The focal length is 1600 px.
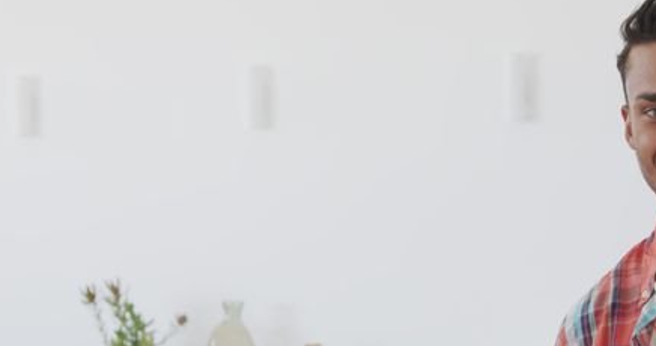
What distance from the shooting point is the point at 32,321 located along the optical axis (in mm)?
5578

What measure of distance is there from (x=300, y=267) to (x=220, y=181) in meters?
0.39

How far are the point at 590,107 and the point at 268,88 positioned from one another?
3.51 ft

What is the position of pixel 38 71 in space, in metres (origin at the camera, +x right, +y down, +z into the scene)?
(-0.97, -0.34, 5.59)

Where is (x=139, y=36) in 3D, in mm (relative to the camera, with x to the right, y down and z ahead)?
(-614, -444, 5411)

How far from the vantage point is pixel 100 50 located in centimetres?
548

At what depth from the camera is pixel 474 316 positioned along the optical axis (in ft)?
16.1

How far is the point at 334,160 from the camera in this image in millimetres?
5091

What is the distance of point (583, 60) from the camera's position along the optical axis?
187 inches

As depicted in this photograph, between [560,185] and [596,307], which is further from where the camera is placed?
[560,185]

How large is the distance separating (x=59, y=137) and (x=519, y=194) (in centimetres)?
165

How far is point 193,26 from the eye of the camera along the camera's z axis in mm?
5325

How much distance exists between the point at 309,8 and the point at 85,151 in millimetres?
943

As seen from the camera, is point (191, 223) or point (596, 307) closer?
point (596, 307)

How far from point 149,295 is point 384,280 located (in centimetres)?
84

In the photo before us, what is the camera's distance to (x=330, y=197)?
5105 millimetres

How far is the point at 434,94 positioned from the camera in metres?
4.95

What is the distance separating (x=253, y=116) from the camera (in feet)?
17.0

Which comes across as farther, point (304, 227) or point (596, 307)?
point (304, 227)

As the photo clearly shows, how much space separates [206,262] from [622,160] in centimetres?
145

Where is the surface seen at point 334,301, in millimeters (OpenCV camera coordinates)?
(21, 408, 5106)
